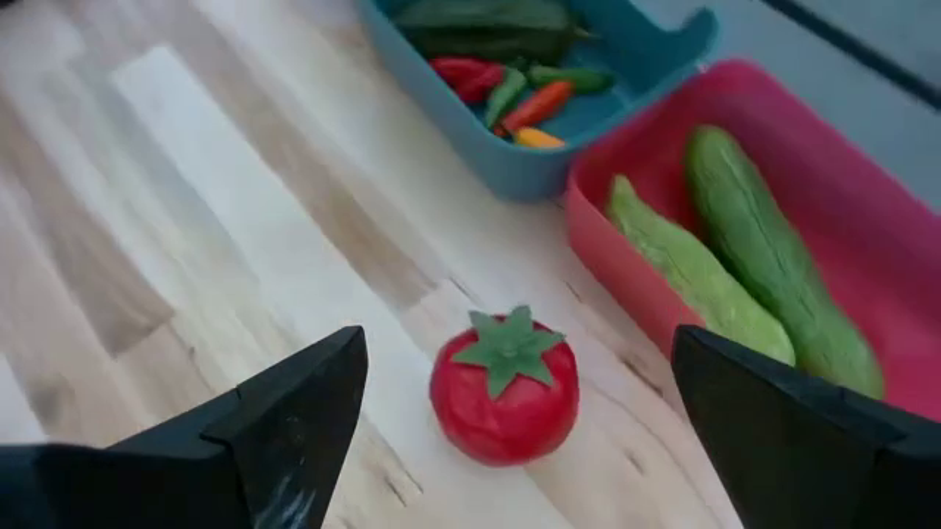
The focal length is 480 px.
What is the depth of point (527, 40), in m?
0.302
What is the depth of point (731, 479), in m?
0.087
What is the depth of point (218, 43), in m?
0.335
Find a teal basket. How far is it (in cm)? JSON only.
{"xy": [652, 56], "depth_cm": 28.6}
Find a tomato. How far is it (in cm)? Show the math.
Position in the image: (505, 375)
Edges: (495, 316), (514, 463)
Apparent size = sqrt((514 - 495)^2 + (463 - 316)^2) = 148 px
Physical size ≈ 6.1 cm
Distance = focal length * physical size / apparent size = 480 * 6.1 / 148 = 19.8 cm
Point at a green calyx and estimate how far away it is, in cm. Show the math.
Position in the image: (510, 346)
Edges: (452, 359), (551, 347)
Apparent size = sqrt((551 - 452)^2 + (359 - 347)^2) = 100 px
Physical size ≈ 4.2 cm
Distance = focal length * physical size / apparent size = 480 * 4.2 / 100 = 20.2 cm
